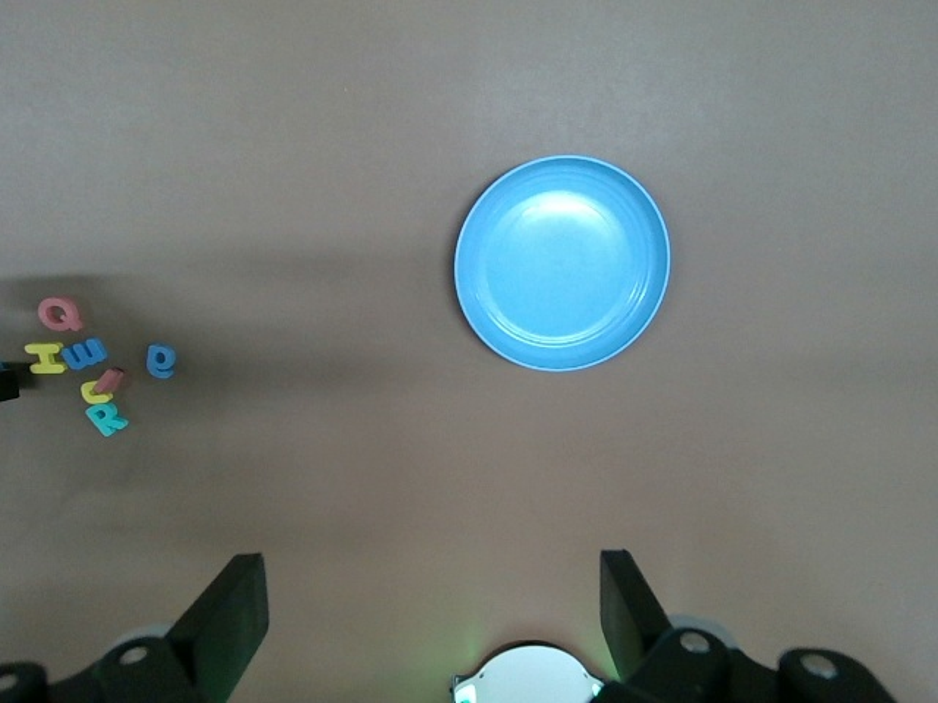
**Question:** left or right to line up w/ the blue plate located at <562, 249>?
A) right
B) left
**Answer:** A)

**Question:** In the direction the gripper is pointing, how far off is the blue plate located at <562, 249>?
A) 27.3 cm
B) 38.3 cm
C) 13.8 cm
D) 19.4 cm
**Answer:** B)

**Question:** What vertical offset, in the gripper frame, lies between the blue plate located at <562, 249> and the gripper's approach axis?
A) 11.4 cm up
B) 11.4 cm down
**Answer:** A)

